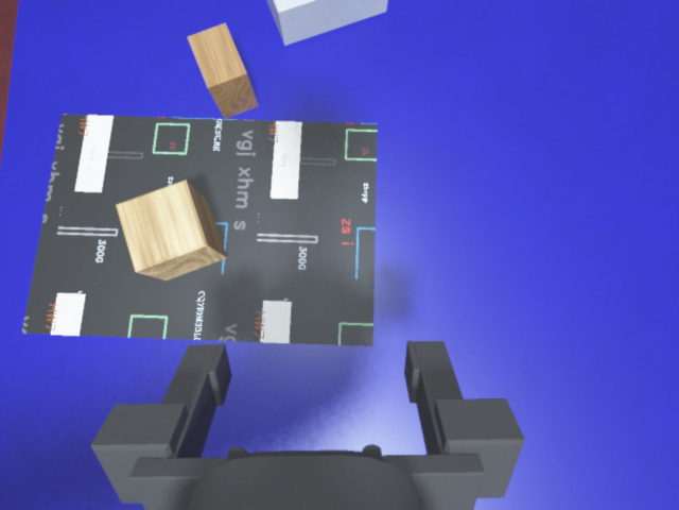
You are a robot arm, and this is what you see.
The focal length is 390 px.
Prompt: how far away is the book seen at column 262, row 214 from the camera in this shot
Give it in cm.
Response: Close to 25 cm.

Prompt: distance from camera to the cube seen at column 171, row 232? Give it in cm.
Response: Its depth is about 21 cm.

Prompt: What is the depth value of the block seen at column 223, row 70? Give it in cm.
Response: It's 24 cm away.

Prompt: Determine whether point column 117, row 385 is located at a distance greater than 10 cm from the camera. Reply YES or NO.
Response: YES

